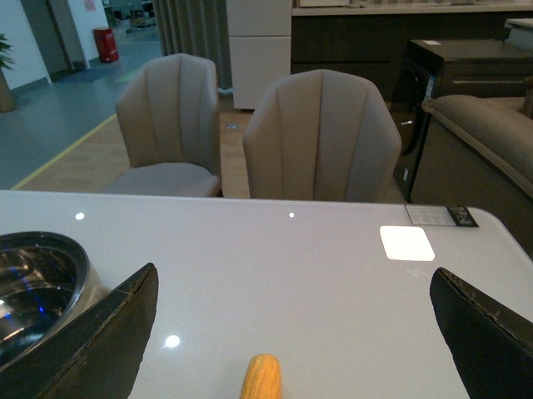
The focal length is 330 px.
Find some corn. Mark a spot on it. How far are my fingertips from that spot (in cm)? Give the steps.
Where the fingertips would meet: pixel (292, 277), depth ≈ 10.0 cm
Corn: pixel (261, 384), depth ≈ 35.7 cm
Ahead = object depth − fingertip depth = 35.7 − 10.0 = 25.7 cm
Right of the fingertips ≈ -1.3 cm
Down from the fingertips ≈ 17.4 cm
Total distance = √(ahead² + right² + down²) = √(25.7² + (-1.3)² + 17.4²) = 31.1 cm
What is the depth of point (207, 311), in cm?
52.2
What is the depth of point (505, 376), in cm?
7.3
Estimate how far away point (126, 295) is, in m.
0.083
